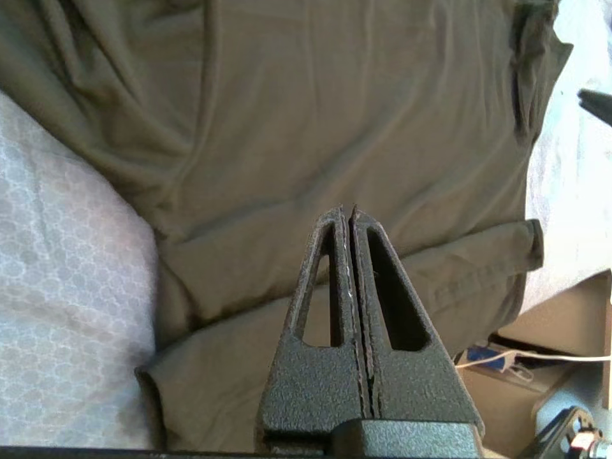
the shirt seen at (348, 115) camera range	31.7 centimeters
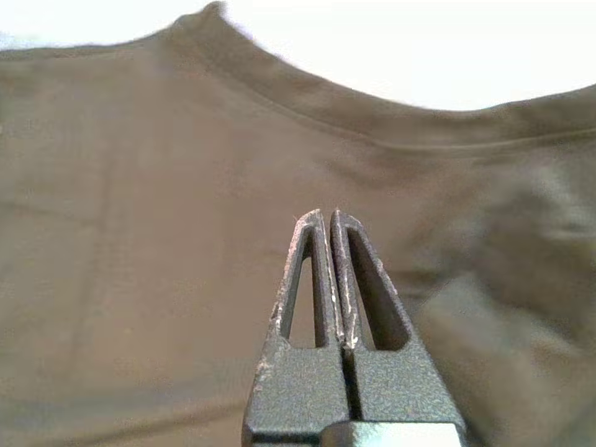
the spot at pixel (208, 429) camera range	16.9 centimeters
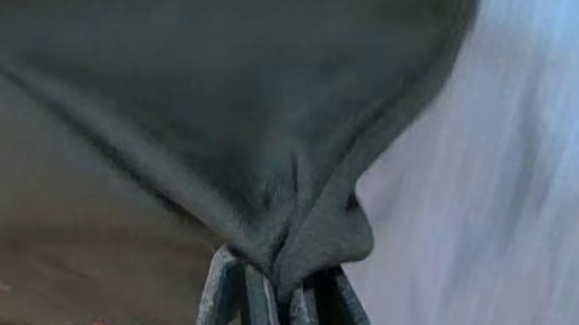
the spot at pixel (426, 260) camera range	26.5 centimeters
